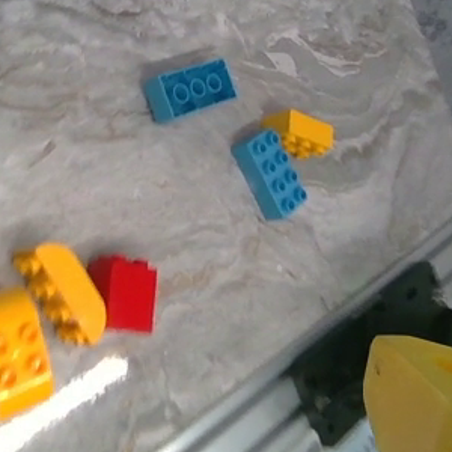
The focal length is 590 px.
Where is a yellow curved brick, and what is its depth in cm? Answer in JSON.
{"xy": [59, 282], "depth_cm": 31.9}
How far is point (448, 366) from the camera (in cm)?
7.8
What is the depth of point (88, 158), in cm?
37.9
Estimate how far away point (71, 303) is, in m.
0.320
